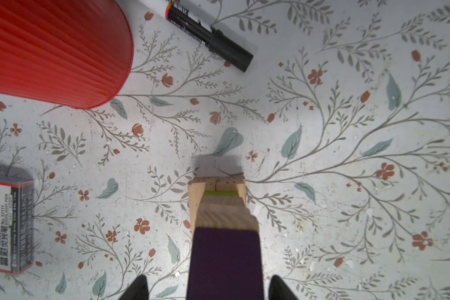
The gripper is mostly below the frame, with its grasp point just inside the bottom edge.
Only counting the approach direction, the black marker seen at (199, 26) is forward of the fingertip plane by 15 cm.
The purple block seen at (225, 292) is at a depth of 8 cm.
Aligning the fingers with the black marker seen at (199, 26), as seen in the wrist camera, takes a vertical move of 11 cm up.
